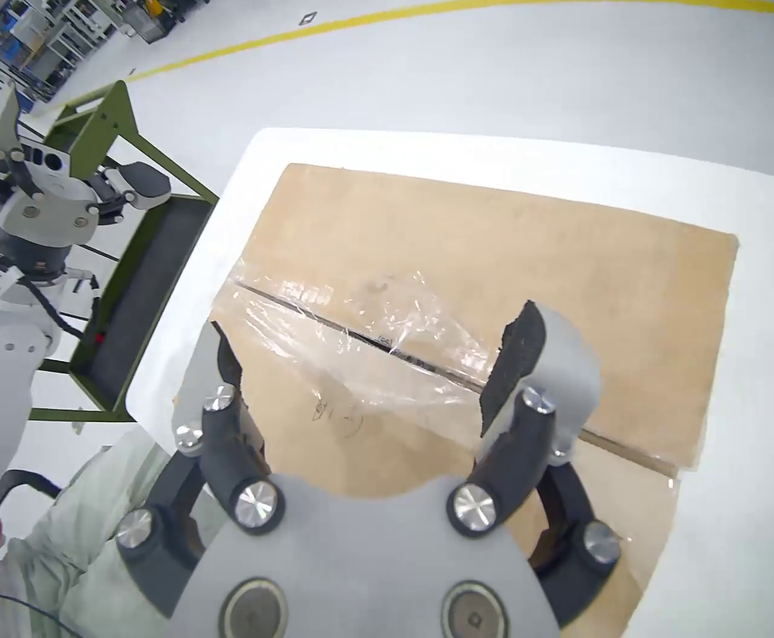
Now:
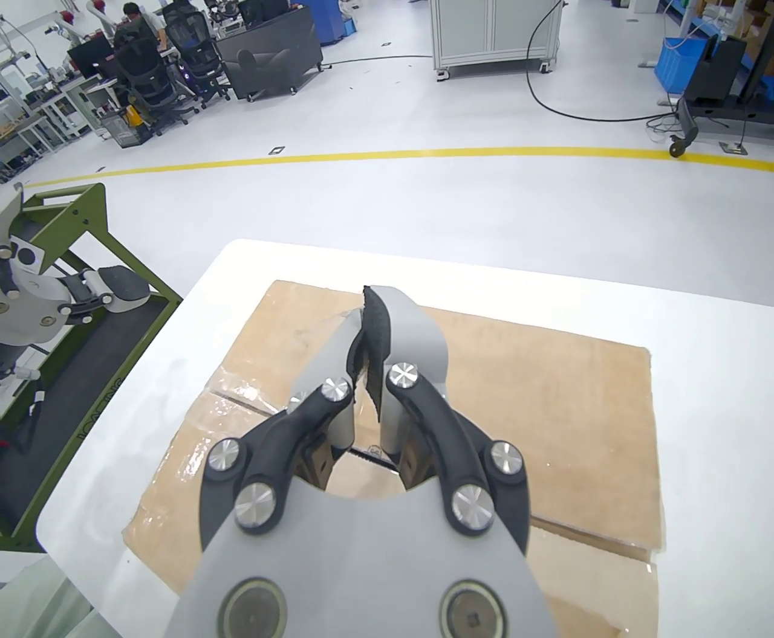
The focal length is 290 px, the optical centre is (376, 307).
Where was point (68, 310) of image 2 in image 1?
[95, 210]
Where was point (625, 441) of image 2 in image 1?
[680, 346]
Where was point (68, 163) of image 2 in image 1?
[100, 70]
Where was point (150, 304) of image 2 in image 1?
[196, 207]
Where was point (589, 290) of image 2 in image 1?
[677, 173]
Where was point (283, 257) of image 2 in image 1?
[311, 144]
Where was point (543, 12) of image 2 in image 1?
out of view
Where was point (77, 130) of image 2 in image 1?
[103, 32]
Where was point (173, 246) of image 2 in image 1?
[214, 148]
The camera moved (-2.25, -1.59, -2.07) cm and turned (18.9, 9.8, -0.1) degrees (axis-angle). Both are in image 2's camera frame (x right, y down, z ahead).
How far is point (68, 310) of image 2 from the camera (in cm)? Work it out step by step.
In image 1: (95, 210)
Lens distortion: too large to triangulate
Depth by eye ≈ 23.9 cm
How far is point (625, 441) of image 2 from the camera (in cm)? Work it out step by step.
In image 1: (680, 346)
Lens distortion: too large to triangulate
Depth by eye ≈ 15.5 cm
